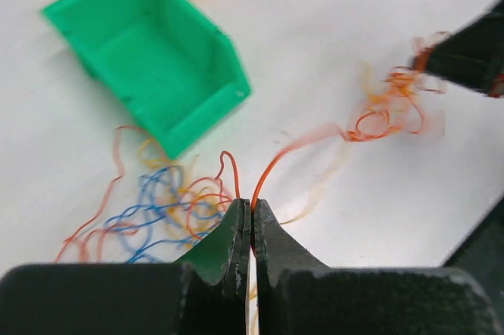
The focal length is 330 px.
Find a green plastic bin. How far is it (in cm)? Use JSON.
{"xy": [151, 47], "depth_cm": 39.7}
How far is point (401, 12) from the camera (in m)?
0.47
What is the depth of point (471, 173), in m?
0.42
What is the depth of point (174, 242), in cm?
34.4
